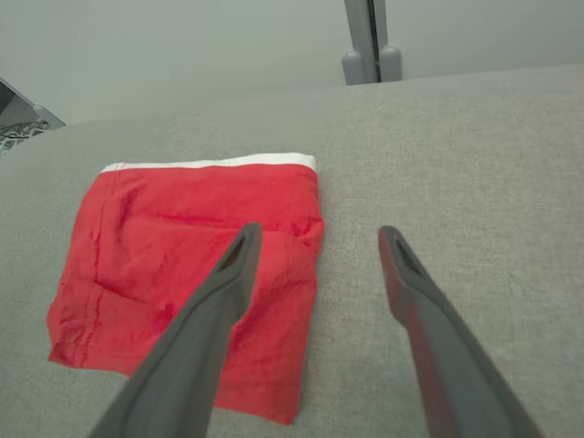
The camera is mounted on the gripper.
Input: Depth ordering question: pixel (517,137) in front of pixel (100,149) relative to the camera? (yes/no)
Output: yes
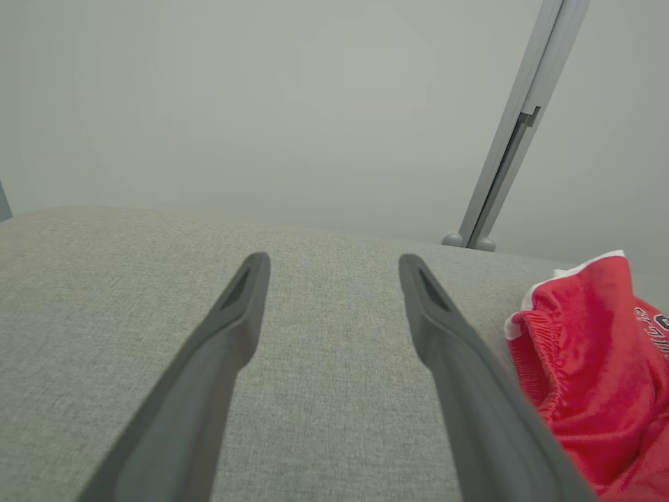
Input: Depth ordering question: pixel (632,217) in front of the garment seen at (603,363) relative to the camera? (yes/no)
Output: no
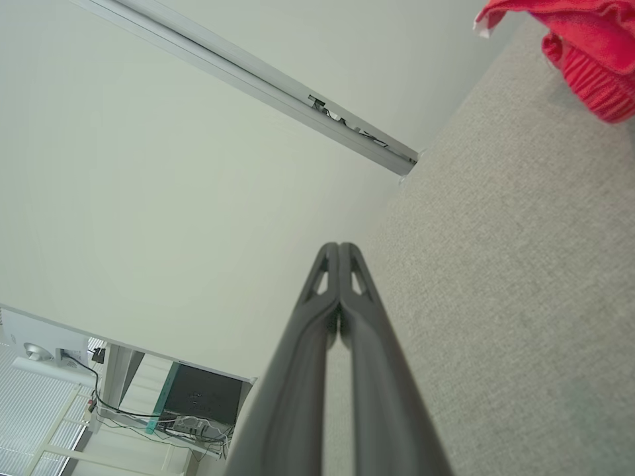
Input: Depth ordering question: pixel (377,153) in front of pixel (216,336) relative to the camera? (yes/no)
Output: yes
